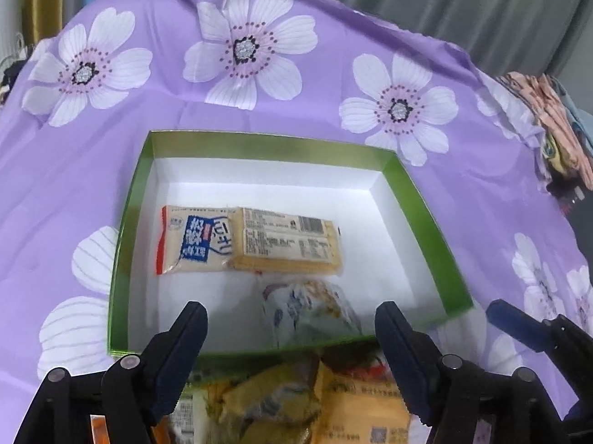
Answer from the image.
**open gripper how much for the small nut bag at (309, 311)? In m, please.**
0.064 metres

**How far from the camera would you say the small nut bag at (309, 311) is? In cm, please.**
18.6 centimetres

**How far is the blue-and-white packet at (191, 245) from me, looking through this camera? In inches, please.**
9.1 inches

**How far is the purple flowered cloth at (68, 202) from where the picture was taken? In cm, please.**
22.6 centimetres

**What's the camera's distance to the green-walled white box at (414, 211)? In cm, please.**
27.5 centimetres

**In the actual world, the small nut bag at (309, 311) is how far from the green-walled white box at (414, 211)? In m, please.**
0.165 metres

